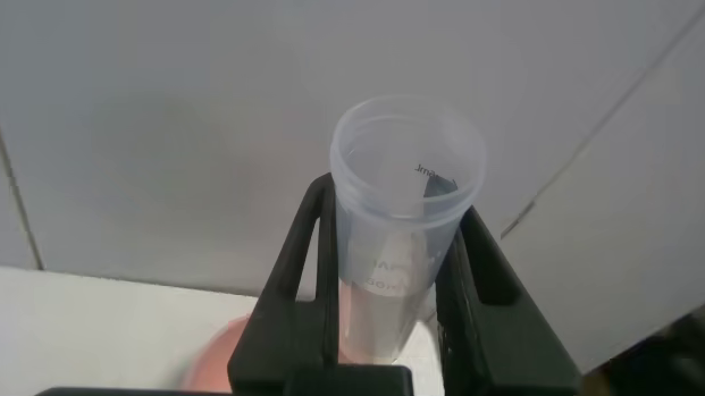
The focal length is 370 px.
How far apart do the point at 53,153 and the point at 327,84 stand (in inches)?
7.48

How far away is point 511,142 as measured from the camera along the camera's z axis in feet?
0.94

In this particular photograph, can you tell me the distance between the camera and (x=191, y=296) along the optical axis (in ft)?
1.14

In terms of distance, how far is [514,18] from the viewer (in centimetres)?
22.3

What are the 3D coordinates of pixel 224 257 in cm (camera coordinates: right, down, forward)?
(-11.6, 5.4, 33.3)

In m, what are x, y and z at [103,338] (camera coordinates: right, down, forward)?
(-0.203, 0.115, 0.297)

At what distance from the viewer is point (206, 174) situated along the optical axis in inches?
10.67

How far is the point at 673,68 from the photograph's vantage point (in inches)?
10.18

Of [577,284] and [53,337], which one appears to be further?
[577,284]

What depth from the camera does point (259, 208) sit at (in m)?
0.30

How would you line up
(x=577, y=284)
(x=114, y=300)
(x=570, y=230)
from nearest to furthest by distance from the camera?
(x=114, y=300) < (x=570, y=230) < (x=577, y=284)

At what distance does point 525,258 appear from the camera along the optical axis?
38.6cm

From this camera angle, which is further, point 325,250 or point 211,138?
point 211,138

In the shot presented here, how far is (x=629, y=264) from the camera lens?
0.42 metres

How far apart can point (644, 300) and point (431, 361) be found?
317 millimetres

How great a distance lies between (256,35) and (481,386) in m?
0.21

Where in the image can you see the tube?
(406, 154)

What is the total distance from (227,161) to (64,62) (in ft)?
0.35
